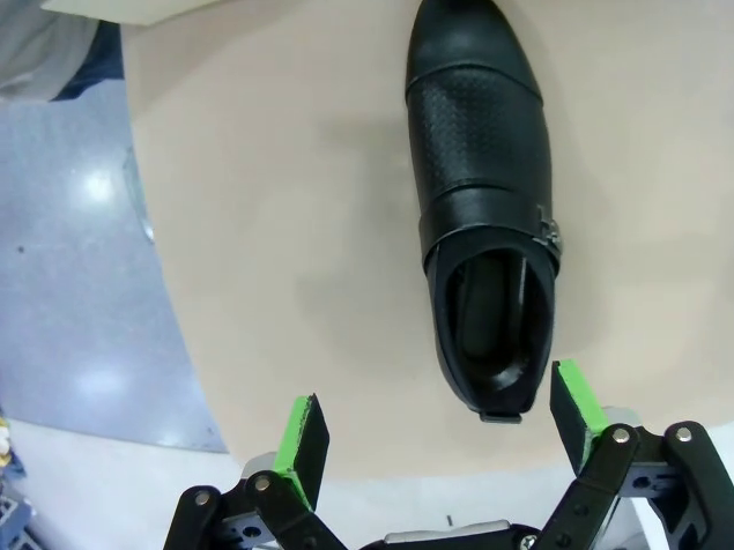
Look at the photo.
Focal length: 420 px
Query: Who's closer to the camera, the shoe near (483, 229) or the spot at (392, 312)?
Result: the shoe near (483, 229)
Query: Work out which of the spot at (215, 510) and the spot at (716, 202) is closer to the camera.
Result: the spot at (215, 510)
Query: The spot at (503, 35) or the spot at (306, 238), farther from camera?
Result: the spot at (306, 238)
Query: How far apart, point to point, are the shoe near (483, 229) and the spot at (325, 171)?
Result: 131mm
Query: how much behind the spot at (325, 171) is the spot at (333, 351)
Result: 47mm
